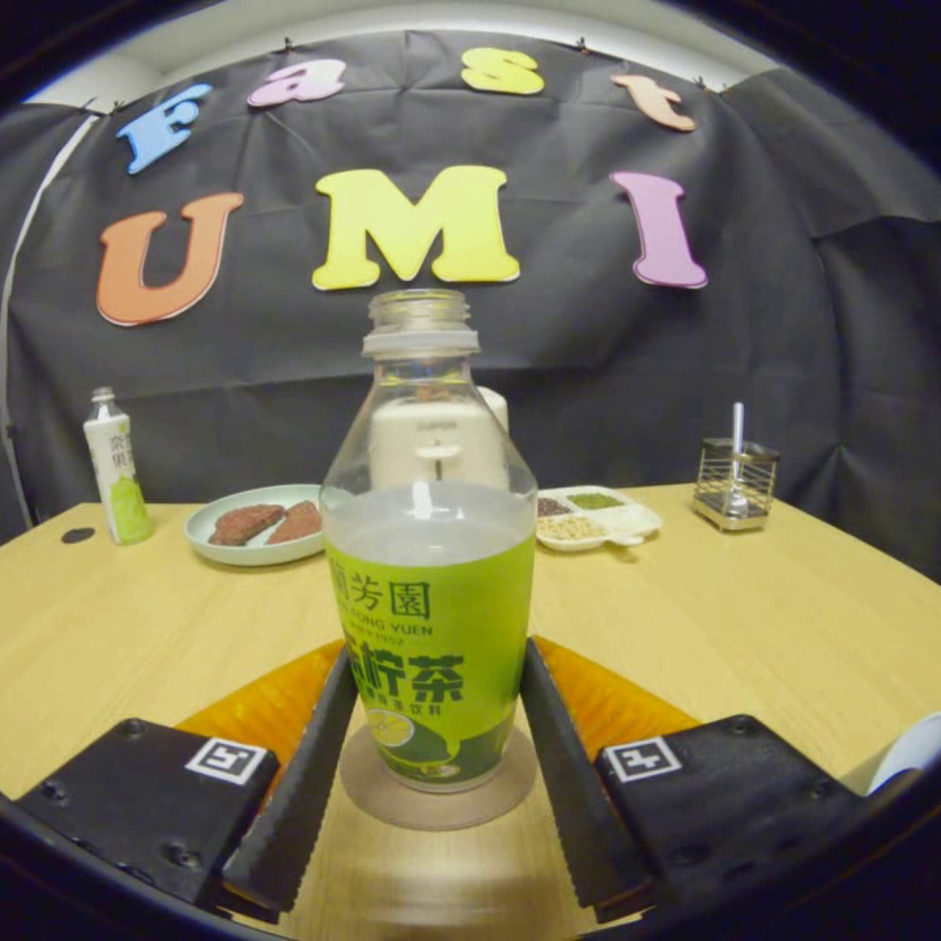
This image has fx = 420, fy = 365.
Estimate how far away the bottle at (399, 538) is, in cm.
11.0
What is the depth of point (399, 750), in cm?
12.1
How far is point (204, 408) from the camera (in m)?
0.606
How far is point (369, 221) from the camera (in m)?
0.574
